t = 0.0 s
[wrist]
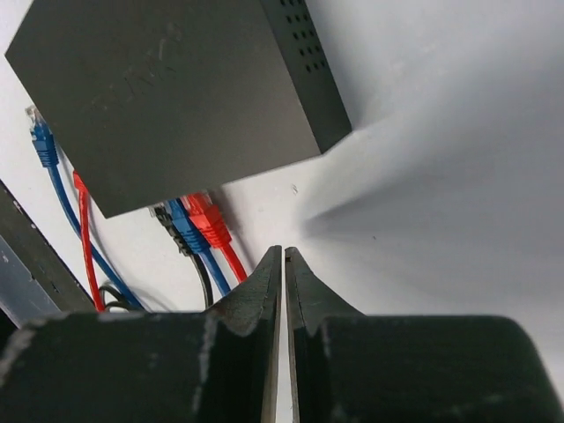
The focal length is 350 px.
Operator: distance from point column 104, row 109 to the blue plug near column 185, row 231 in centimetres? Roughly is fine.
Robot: About 7 cm.
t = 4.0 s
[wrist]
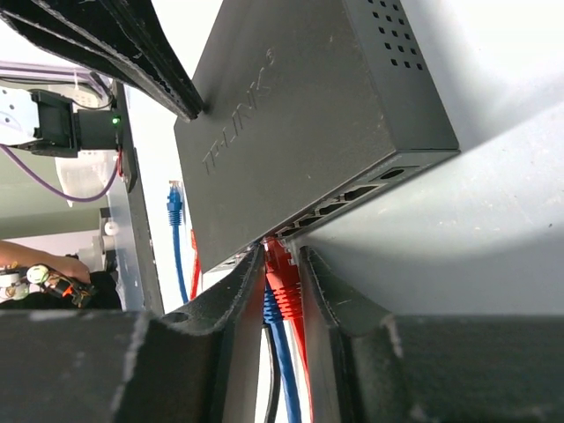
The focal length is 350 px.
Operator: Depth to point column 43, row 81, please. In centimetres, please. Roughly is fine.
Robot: About 76 cm.
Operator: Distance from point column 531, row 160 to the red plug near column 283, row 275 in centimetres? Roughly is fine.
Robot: About 10 cm.
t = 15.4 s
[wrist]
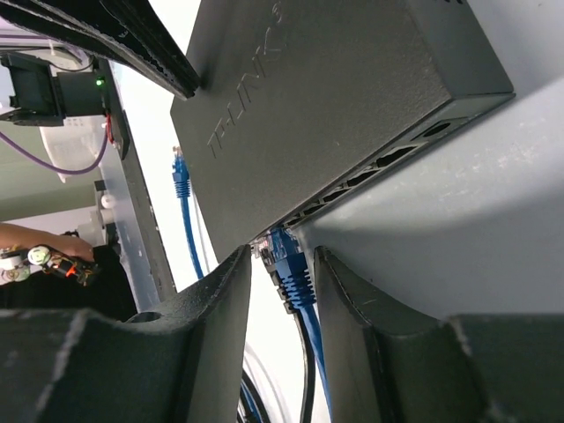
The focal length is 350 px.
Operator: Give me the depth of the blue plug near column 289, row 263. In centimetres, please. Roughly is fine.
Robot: About 15 cm.
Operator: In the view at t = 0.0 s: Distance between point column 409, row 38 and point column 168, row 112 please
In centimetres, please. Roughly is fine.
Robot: About 9 cm.
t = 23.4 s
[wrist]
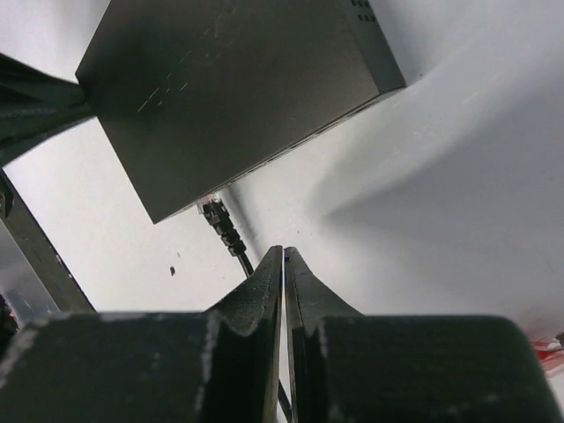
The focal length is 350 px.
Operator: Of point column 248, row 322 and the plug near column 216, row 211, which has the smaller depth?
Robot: Point column 248, row 322.
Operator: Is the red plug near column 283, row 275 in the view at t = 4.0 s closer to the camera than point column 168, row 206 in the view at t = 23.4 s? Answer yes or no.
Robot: Yes.
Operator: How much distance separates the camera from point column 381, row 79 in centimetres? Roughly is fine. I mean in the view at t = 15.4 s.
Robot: About 8 cm.
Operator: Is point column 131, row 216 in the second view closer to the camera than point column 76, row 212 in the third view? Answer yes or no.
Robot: Yes.
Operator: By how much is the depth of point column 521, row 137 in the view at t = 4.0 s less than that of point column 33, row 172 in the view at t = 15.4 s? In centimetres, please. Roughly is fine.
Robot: 176 cm.
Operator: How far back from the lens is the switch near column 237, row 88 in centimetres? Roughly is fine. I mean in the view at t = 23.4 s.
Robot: About 14 cm.
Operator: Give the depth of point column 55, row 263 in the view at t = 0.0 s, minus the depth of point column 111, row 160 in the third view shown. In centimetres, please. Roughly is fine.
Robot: -33 cm.
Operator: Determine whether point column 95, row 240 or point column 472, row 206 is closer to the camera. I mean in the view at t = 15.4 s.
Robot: Point column 472, row 206.
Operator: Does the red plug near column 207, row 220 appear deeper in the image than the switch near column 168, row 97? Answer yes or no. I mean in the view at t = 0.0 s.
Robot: Yes.
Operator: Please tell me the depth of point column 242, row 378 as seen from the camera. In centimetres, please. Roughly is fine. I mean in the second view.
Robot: About 7 cm.
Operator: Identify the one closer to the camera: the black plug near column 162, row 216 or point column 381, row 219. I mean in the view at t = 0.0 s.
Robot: Point column 381, row 219.
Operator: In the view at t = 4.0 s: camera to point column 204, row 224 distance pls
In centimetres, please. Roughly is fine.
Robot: About 20 cm.
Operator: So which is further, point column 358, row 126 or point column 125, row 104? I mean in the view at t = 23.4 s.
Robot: Point column 125, row 104.
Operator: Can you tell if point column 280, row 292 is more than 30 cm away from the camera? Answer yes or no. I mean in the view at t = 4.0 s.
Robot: No.
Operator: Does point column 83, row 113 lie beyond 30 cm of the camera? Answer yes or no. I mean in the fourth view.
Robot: No.
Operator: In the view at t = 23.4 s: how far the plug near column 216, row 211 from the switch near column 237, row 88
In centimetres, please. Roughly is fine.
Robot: About 7 cm.
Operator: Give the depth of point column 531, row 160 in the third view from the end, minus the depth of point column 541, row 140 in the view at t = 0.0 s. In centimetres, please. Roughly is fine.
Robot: -2 cm.
